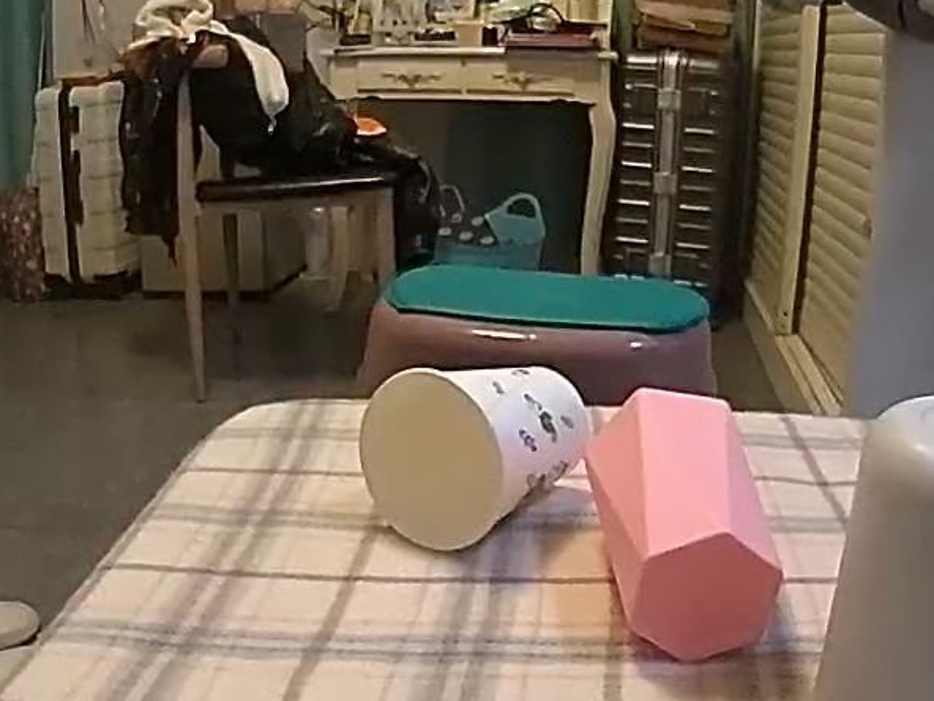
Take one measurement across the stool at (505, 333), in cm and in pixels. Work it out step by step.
Real size ≈ 31.4 cm
Endpoints: (370, 325), (710, 346)
Size in pixels = √((710 − 370)² + (346 − 325)²) = 341 px
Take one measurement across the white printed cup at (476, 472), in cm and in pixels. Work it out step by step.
Real size ≈ 6.5 cm
Endpoints: (475, 370), (478, 541)
Size in pixels = √((478 − 475)² + (541 − 370)²) = 171 px
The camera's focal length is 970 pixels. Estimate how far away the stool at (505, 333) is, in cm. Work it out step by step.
Distance = focal length × real size ÷ size in pixels = 970 × 31.4 ÷ 341 = 89.3 cm
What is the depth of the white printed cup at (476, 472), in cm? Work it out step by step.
Distance = focal length × real size ÷ size in pixels = 970 × 6.5 ÷ 171 = 36.9 cm
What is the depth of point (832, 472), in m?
0.47
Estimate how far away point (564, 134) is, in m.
2.51
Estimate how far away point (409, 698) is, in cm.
29.9
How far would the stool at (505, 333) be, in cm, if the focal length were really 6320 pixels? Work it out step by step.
Distance = focal length × real size ÷ size in pixels = 6320 × 31.4 ÷ 341 = 582.0 cm
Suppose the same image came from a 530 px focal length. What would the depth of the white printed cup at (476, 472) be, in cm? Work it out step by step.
Distance = focal length × real size ÷ size in pixels = 530 × 6.5 ÷ 171 = 20.1 cm
